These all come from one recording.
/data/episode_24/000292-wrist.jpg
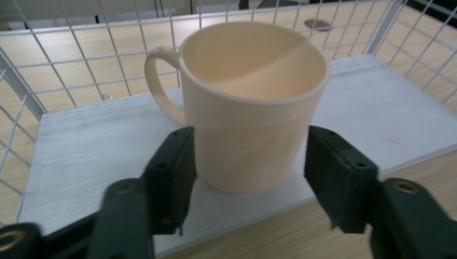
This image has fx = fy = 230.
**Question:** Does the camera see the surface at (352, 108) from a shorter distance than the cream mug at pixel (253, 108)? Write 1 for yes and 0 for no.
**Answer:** 0

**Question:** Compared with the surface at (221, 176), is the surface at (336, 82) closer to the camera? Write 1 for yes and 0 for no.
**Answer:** 0

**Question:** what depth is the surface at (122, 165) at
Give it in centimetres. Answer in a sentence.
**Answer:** The surface at (122, 165) has a depth from the camera of 18.2 cm.

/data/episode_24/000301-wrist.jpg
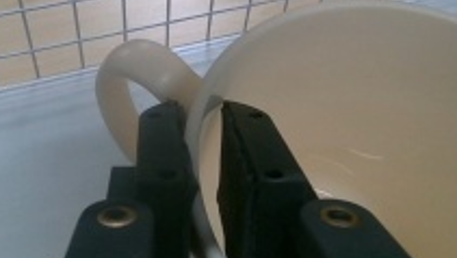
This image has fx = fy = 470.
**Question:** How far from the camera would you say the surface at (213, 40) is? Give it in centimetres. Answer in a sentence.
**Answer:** The depth of the surface at (213, 40) is 28.6 cm.

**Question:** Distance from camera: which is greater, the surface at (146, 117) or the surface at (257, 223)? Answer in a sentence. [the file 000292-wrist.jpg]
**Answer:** Of the surface at (146, 117) and the surface at (257, 223), the one farther from the camera is the surface at (146, 117).

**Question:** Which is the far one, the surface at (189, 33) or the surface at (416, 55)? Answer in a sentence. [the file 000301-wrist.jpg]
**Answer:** Comparing the surface at (189, 33) with the surface at (416, 55), the object at greater depth is the surface at (189, 33).

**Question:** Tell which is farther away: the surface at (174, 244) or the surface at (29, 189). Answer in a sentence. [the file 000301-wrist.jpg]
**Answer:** Of the two, the surface at (174, 244) and the surface at (29, 189), the farther is the surface at (29, 189).

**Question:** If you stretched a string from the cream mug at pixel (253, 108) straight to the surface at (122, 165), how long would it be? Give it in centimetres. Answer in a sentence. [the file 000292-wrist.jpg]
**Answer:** The actual distance between the cream mug at pixel (253, 108) and the surface at (122, 165) is close to 13.7 cm.

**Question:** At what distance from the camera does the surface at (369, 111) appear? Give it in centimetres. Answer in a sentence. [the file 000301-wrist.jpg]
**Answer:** The distance between the camera and the surface at (369, 111) comes out to 18.5 cm.

